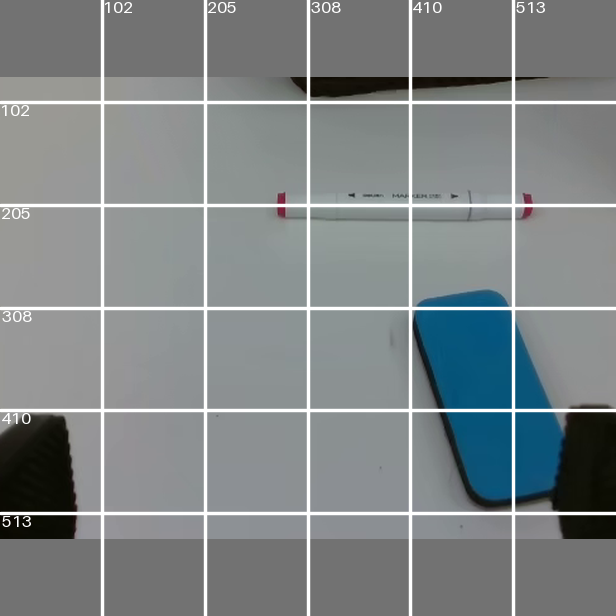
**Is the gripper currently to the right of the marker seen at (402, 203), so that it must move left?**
no

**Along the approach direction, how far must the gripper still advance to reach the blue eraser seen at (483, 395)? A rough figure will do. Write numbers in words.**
twenty-one centimetres

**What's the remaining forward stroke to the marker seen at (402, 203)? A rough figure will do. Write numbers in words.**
thirty-two centimetres

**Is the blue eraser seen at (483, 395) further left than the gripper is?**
no

